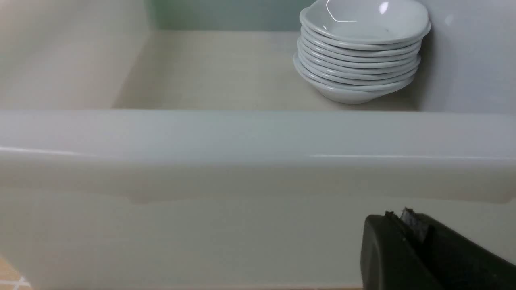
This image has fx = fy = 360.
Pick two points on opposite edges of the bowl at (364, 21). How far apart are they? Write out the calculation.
Actual size: about 12.7 cm
Edges: (305, 22), (427, 22)
Apparent size = 427 - 305 = 122 px
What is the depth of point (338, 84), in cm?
38.5
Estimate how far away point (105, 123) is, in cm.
13.6
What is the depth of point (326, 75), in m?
0.38
